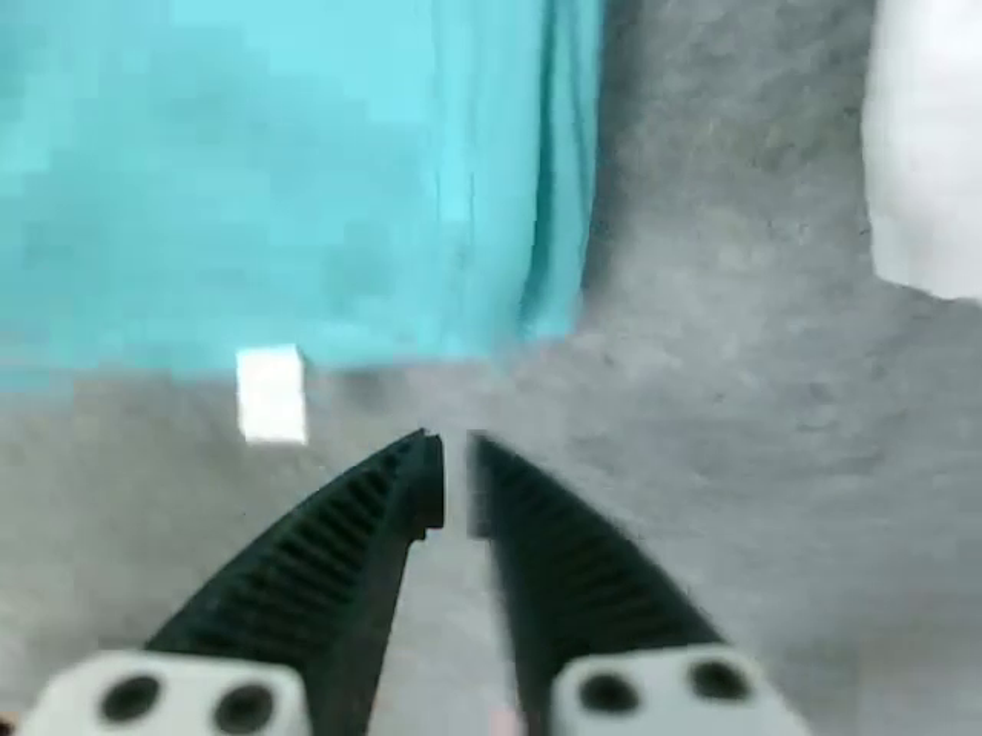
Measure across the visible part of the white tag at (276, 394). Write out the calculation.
True size ≈ 1.8 cm
Edge pixels: (236, 396), (305, 394)
Apparent size = √((305 − 236)² + (396 − 394)²) = 69 px
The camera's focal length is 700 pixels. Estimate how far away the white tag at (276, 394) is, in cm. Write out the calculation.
Distance from the camera = focal length × true size ÷ apparent size = 700 × 1.8 ÷ 69 = 18.3 cm
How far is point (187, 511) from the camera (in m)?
0.207
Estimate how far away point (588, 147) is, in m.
0.144
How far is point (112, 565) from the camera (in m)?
0.221
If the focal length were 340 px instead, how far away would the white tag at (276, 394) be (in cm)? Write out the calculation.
Distance from the camera = focal length × true size ÷ apparent size = 340 × 1.8 ÷ 69 = 8.9 cm
